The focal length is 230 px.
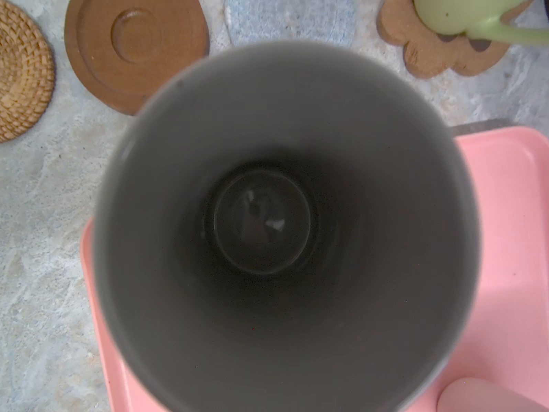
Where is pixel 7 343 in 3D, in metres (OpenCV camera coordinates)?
(-0.229, 0.110, 0.172)

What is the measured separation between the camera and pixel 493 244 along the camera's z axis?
213 millimetres

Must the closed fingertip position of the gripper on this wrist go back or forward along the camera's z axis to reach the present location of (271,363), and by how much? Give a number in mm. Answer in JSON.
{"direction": "back", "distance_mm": 19}

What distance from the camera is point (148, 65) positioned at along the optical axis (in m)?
0.181

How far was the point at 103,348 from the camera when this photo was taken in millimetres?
171

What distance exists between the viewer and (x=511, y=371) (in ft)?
0.697

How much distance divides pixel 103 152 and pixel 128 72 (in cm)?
6.3

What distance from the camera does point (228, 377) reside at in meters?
0.061

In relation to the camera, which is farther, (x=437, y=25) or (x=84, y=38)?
(x=437, y=25)

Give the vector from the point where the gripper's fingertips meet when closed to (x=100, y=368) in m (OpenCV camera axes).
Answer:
(-0.142, 0.075, 0.089)

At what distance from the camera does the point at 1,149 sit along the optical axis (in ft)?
0.576

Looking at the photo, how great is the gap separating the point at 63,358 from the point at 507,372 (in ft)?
1.268

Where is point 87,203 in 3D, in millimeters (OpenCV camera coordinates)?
(-158, -2, 181)

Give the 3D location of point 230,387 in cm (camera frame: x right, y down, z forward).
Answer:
(-1.2, 4.6, 5.9)

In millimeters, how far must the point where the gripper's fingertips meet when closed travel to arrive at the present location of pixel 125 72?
210

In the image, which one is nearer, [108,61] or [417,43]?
[108,61]

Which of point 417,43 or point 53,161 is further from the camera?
point 417,43

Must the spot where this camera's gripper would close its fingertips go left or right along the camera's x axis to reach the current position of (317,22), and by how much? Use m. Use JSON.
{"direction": "right", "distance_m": 0.042}

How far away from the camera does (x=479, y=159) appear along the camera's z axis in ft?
0.698

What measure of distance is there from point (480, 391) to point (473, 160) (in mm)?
171

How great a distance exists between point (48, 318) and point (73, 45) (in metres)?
0.209

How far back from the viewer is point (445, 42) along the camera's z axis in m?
0.207

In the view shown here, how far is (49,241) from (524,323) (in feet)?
1.354

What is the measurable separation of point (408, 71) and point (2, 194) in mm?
354

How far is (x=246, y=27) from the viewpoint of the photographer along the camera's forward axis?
0.638 ft
